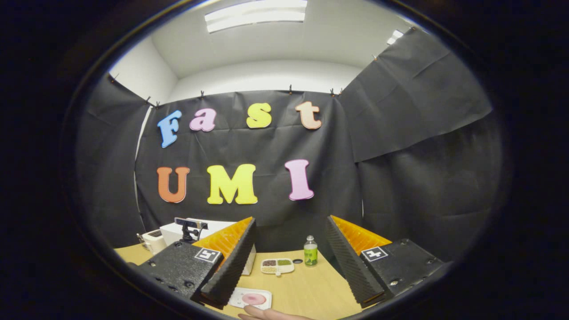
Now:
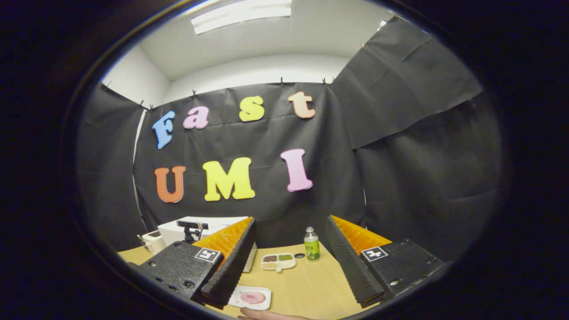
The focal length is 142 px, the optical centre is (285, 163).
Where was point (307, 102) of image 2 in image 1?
[314, 113]
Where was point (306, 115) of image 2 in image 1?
[312, 126]
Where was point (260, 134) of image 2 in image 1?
[266, 142]
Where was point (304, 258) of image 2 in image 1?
[302, 263]
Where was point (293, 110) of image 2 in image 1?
[299, 119]
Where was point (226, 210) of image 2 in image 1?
[227, 214]
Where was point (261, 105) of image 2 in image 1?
[269, 112]
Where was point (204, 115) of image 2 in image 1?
[211, 118]
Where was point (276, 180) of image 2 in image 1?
[278, 188]
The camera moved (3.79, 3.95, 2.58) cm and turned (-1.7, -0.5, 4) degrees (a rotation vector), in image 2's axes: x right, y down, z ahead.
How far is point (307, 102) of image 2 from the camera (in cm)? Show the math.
In image 1: (314, 113)
Lens distortion: too large to triangulate
Estimated depth ~ 105.7 cm
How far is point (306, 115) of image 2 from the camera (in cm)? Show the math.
In image 1: (312, 126)
Lens distortion: too large to triangulate
Estimated depth ~ 101.9 cm
